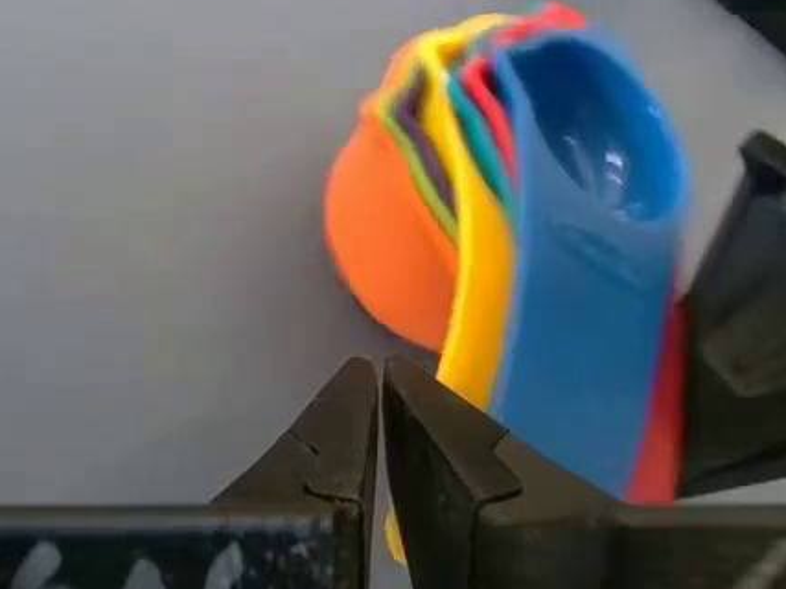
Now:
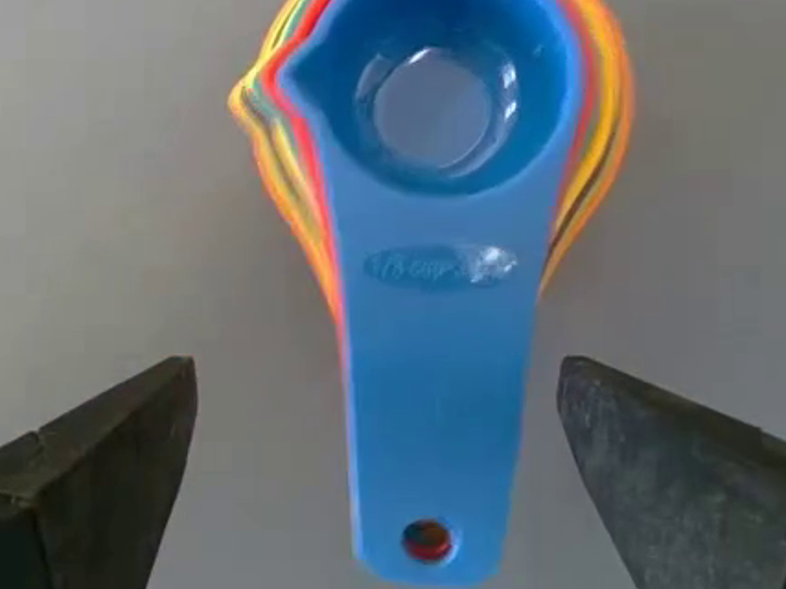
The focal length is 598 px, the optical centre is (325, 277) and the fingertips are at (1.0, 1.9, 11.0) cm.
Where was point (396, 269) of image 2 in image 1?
[571, 240]
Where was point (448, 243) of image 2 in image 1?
[611, 241]
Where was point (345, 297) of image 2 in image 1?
[529, 240]
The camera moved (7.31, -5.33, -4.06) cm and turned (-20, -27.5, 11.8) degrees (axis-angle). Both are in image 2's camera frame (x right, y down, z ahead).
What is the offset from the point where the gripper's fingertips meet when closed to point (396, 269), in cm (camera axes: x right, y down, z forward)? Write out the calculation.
Match in image 1: (571, 240)
Lens distortion: small
Corrected for the turn = (571, 240) rotated by (20, 27.5, -11.8) degrees = (1061, -188)
Parallax in x = 1061 − 396 = 665 px
Pixels from centre = 1061 − 325 = 736 px
Depth = (focal length × move right − pixels from centre × move ahead) / parallax = (598 × 7.31 − 736 × (-4.06)) / 665 = (4371.38 − (-2988.16)) / 665 = 7359.54 / 665 = 11.1 cm
Right of the camera = (x − centre x) × depth / focal length = (396 − 325) × 11.1 / 598 = 1.3 cm
Down from the camera = (y − centre y) × depth / focal length = (269 − 277) × 11.1 / 598 = -0.1 cm
From the fingertips = (right, down, depth) − fingertips = (1.3, -0.1, 11.1) − (1.0, 1.9, 11.0) = (0.3, -2.0, 0.1) cm
Between the fingers? no
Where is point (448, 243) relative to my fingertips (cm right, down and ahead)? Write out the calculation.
Match in image 1: (611, 241)
Lens distortion: small
Corrected for the turn = (611, 241) rotated by (20, 27.5, -11.8) degrees = (1161, -220)
Parallax in x = 1161 − 448 = 713 px
Pixels from centre = 1161 − 325 = 836 px
Depth = (focal length × move right − pixels from centre × move ahead) / parallax = (598 × 7.31 − 836 × (-4.06)) / 713 = (4371.38 − (-3394.16)) / 713 = 7765.54 / 713 = 10.9 cm
Right of the camera = (x − centre x) × depth / focal length = (448 − 325) × 10.9 / 598 = 2.2 cm
Down from the camera = (y − centre y) × depth / focal length = (243 − 277) × 10.9 / 598 = -0.6 cm
From the fingertips = (right, down, depth) − fingertips = (2.2, -0.6, 10.9) − (1.0, 1.9, 11.0) = (1.2, -2.5, -0.1) cm
Between the fingers? no
